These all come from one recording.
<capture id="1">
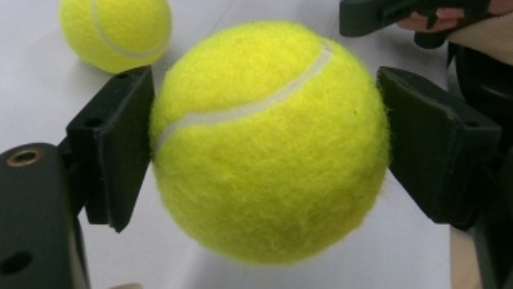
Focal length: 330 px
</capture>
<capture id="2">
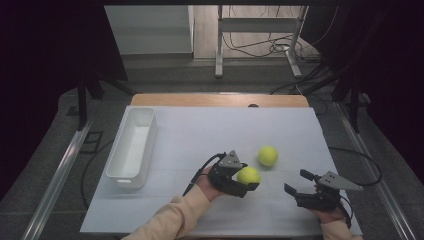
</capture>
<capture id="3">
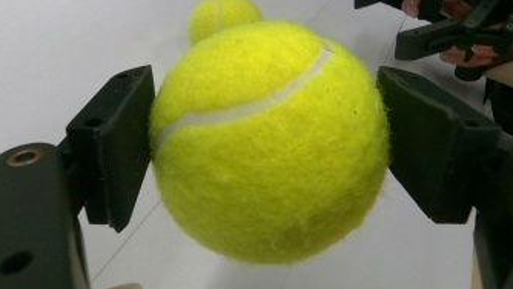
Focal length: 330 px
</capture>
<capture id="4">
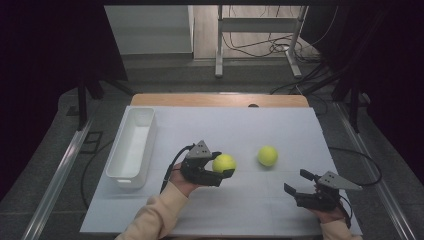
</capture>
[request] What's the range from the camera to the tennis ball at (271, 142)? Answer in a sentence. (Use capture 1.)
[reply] Looking through the camera, the tennis ball at (271, 142) is about 2.8 inches away.
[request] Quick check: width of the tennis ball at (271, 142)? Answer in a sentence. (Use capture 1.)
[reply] The tennis ball at (271, 142) is roughly 2.5 inches across.
